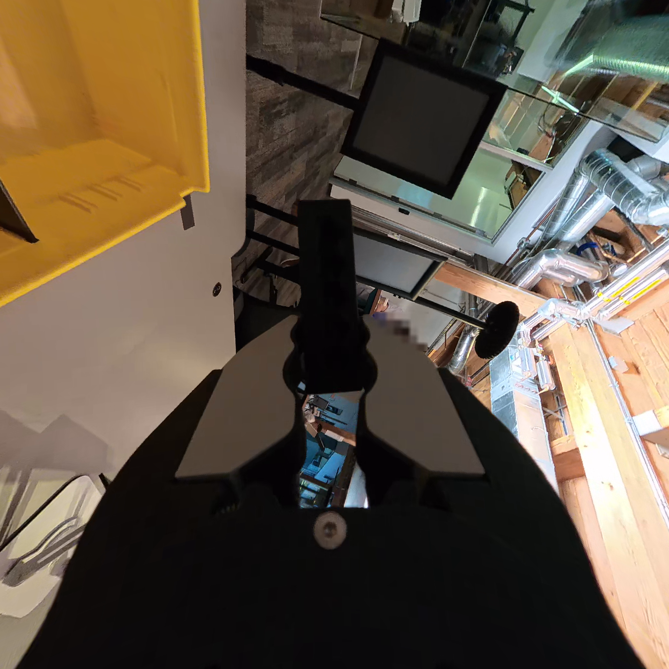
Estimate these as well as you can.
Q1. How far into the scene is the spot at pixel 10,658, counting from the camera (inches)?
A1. 18.9 inches

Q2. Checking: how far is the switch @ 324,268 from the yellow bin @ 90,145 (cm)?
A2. 27.9 centimetres

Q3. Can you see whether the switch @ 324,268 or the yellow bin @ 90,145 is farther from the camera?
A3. the yellow bin

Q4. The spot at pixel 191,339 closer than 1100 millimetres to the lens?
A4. yes

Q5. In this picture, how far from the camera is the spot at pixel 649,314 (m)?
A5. 2.523 metres

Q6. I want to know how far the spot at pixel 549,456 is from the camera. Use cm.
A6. 218.8 centimetres

